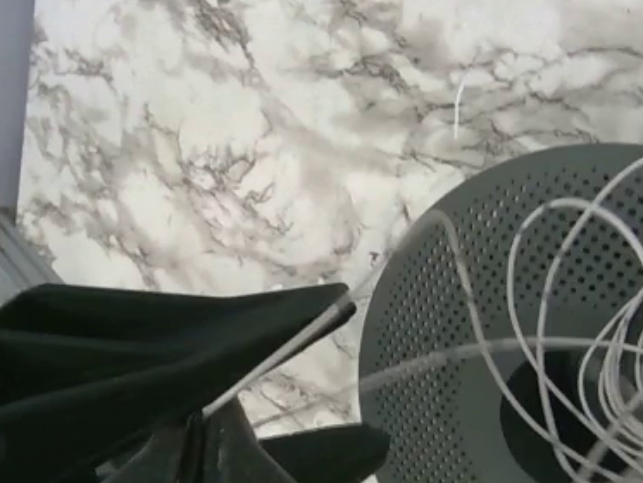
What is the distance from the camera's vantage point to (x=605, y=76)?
1.004 ft

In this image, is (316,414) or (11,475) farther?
(316,414)

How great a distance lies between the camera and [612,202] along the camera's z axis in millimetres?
238

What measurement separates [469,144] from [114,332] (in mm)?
243

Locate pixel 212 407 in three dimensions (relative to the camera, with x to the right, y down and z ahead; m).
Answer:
(-0.021, 0.032, 0.125)

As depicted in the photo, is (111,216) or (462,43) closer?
(462,43)

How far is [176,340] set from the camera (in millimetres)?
149

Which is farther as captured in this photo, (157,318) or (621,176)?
(621,176)

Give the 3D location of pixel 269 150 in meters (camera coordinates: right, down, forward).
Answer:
(-0.035, -0.059, 0.456)

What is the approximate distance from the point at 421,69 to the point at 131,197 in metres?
0.311

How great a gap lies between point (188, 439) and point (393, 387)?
0.688 ft

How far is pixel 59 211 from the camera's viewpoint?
695 mm

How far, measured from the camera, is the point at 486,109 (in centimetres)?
34.5

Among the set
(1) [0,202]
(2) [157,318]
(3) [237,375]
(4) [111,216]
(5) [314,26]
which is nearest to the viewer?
(3) [237,375]

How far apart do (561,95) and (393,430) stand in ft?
0.545

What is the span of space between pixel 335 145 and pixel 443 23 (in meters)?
0.092

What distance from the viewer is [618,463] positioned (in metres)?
0.241

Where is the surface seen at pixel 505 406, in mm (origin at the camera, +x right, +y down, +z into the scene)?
(73, 66, 272)

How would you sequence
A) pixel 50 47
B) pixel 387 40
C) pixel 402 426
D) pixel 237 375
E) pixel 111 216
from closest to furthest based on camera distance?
pixel 237 375 → pixel 402 426 → pixel 387 40 → pixel 111 216 → pixel 50 47

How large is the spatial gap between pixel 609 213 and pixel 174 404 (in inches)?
6.78

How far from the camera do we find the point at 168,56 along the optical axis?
0.534 meters

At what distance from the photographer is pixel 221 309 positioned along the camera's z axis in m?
0.153

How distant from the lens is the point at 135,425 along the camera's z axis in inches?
4.62
